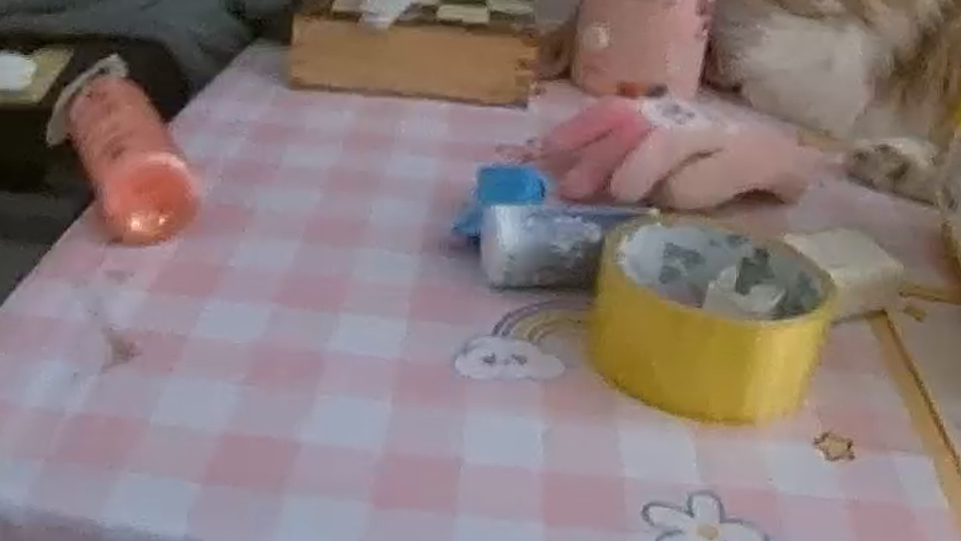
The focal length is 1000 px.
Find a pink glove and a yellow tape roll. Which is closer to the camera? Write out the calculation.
Pink glove: pixel (681, 161), depth ≈ 46.5 cm
Yellow tape roll: pixel (708, 330), depth ≈ 33.2 cm
Comparison: 33.2 < 46.5
Closer: yellow tape roll
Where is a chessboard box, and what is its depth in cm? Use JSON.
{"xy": [420, 27], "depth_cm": 55.6}
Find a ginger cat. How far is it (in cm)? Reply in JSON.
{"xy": [835, 7], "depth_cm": 59.3}
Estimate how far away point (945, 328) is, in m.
0.426
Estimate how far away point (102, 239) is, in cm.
41.1
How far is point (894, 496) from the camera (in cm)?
32.5
